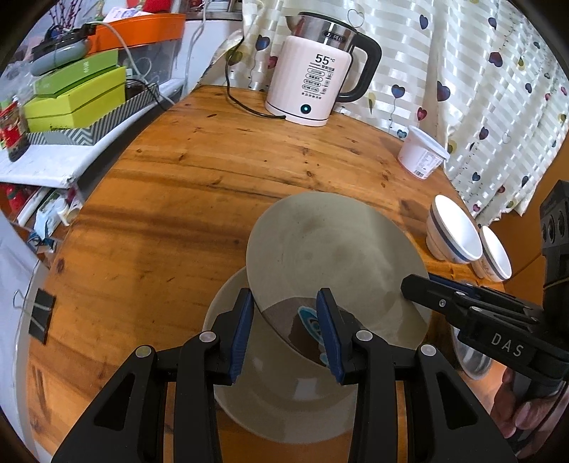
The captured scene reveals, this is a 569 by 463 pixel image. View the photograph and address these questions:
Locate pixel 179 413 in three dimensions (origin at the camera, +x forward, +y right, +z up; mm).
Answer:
(41, -28, -48)

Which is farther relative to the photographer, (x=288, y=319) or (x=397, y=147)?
(x=397, y=147)

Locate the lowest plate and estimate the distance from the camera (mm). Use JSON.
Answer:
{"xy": [284, 388], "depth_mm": 114}

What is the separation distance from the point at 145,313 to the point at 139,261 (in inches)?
1.91

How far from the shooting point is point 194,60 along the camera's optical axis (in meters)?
0.441

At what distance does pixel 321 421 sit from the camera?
0.095 meters

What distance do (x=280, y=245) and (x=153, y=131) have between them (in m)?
0.301

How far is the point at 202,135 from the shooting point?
29.2cm

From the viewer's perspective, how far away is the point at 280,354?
12.2 centimetres

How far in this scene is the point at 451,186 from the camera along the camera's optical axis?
0.492 metres

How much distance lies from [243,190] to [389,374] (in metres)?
0.227

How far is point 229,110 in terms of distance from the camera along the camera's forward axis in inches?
14.44

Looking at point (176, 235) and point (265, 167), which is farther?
point (265, 167)

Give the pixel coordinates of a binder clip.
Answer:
[41,317]

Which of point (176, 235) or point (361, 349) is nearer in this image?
point (361, 349)

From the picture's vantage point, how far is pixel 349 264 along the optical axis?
16.5 centimetres

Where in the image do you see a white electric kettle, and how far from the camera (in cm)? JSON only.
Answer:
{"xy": [313, 74], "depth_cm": 31.4}

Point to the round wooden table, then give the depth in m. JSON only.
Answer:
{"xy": [170, 199], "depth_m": 0.210}

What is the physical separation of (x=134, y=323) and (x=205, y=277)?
0.074 meters

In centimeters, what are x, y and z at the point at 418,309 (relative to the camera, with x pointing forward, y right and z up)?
(14.4, 10.8, -5.7)

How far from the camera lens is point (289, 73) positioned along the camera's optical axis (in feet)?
1.059

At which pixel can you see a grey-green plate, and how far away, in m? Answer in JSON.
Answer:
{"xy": [334, 249], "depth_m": 0.168}
